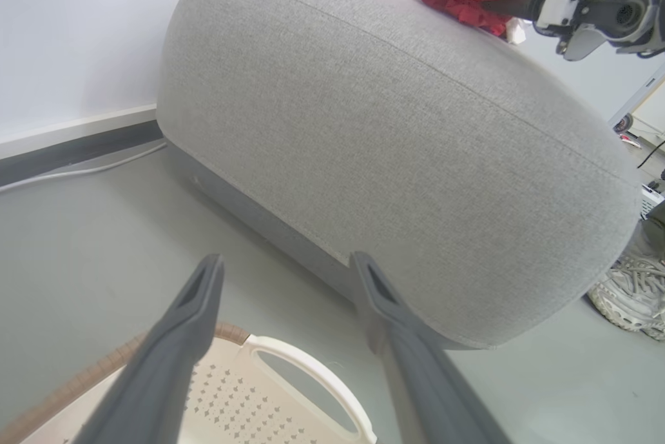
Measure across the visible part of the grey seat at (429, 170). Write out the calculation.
Real size ≈ 52.2 cm
Opposite edges: (167, 36), (610, 263)
Apparent size = sqrt((610 - 167)^2 + (263 - 36)^2) = 498 px
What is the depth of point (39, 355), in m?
0.316
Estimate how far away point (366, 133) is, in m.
0.300
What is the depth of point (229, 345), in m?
0.231
